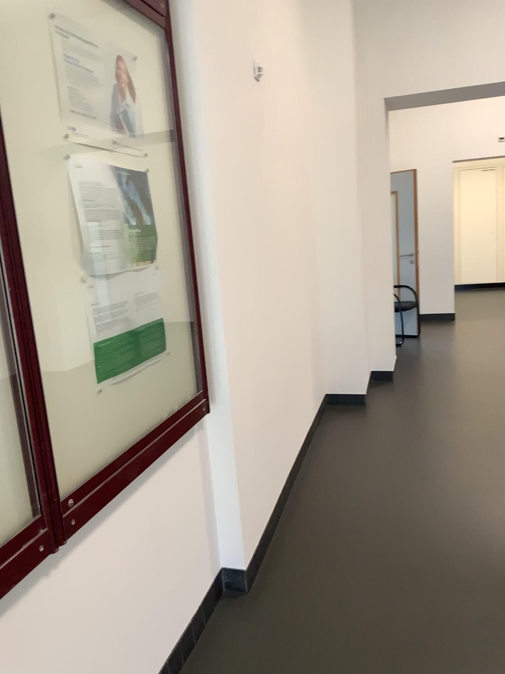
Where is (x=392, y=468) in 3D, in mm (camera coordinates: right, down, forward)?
(816, 787, 3307)

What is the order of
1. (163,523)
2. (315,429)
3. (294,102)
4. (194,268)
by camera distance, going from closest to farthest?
1. (163,523)
2. (194,268)
3. (294,102)
4. (315,429)

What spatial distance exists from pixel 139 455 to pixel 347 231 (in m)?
3.14

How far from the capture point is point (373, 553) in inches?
97.7

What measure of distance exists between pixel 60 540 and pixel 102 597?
1.12 ft

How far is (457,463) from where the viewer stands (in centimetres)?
329

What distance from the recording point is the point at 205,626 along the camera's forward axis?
6.88 feet

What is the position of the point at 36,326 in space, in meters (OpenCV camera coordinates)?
(-0.48, -0.02, 1.25)

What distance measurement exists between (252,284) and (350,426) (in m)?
1.84

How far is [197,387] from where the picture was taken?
209 cm

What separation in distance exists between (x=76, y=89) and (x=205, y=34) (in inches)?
33.7

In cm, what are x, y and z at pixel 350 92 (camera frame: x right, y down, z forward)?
(72, -181, 419)

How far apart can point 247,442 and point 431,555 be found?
939 millimetres

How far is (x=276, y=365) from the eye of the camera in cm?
298

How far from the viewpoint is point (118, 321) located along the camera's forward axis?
157cm

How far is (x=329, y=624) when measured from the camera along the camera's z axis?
2.07m

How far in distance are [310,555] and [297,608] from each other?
0.35 meters

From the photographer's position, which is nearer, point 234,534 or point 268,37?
point 234,534

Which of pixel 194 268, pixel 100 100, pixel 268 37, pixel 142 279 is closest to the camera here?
pixel 100 100

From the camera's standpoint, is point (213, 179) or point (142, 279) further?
point (213, 179)

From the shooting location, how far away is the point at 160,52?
6.10ft

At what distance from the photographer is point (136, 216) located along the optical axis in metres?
1.68

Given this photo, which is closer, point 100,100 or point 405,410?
point 100,100
